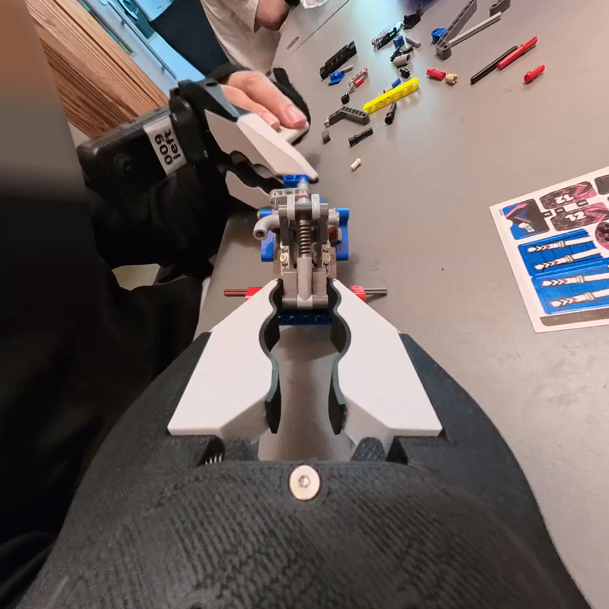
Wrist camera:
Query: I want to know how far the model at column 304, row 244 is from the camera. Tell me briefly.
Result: Looks like 13.0 centimeters.
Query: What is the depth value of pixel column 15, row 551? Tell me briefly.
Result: Looks like 19.9 centimeters.
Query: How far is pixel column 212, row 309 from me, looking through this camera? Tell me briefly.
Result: Approximately 27.7 centimeters.
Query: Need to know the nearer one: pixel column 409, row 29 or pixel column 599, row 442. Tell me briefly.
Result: Pixel column 599, row 442, it seems.
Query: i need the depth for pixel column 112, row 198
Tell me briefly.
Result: It's roughly 20.3 centimeters from the lens.
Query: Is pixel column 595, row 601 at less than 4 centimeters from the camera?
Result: nope
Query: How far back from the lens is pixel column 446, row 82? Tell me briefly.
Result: Looks like 22.1 centimeters.
